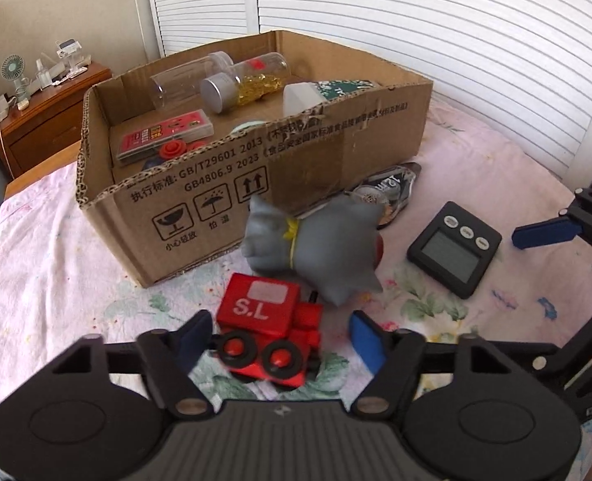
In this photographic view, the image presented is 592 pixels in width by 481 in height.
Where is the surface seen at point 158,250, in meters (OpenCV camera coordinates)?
(-0.076, 0.005, 0.158)

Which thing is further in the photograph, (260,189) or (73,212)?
(73,212)

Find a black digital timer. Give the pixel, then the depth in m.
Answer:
[454, 246], 0.185 m

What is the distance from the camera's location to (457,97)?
43.2 centimetres

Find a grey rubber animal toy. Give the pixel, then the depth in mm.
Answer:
(318, 251), 149 mm

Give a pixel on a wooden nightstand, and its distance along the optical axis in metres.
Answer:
(50, 103), 0.654 metres

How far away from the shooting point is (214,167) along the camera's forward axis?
0.145 m

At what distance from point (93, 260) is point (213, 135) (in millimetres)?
144

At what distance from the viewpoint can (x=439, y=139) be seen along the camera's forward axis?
0.279 meters

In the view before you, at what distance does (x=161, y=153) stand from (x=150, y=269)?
0.276ft

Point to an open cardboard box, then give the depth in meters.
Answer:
(244,173), 0.159 meters

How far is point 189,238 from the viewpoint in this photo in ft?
0.543

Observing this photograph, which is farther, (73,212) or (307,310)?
(73,212)

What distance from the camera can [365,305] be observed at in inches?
6.62

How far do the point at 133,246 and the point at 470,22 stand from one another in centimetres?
52.8

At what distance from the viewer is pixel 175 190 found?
14.0cm

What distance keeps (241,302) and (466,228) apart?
16.0 centimetres

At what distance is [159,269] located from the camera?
0.548 ft

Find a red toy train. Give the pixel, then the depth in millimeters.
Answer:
(269,328), 127 millimeters

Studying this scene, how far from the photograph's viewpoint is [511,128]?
0.387 meters

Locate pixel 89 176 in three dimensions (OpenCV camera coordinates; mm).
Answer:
(-114, -36, 139)

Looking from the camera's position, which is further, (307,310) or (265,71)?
(265,71)
